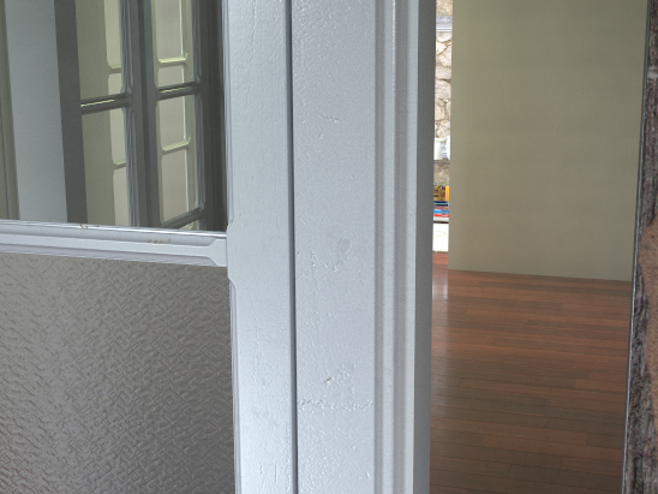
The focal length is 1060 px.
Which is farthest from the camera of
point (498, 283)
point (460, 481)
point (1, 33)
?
point (498, 283)

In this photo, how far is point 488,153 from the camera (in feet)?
24.8

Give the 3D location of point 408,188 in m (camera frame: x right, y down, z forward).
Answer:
(0.09, -0.07, 1.18)

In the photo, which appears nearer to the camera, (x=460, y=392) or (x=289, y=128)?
(x=289, y=128)

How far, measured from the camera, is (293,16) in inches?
45.2

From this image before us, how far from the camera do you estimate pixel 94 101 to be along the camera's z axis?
1270 mm

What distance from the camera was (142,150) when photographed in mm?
1265

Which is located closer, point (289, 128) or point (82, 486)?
point (289, 128)

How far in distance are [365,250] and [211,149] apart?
22cm

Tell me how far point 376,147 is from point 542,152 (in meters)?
6.47

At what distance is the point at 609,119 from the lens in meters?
7.26

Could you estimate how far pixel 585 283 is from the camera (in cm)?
740

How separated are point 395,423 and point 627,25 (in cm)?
639

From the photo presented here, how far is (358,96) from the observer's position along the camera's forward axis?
115 cm

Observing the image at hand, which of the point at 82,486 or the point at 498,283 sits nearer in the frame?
the point at 82,486

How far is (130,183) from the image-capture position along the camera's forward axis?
4.20ft

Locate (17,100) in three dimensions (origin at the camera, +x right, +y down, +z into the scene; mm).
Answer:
(-383, -180, 1301)

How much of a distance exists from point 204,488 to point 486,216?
646cm

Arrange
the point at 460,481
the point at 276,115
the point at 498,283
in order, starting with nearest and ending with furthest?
the point at 276,115 → the point at 460,481 → the point at 498,283

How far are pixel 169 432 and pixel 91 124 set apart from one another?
394 mm

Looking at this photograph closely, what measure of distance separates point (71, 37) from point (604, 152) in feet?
21.2

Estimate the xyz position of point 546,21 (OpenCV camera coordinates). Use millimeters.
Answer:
(1481, -1535, 7239)

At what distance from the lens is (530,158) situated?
7.47m
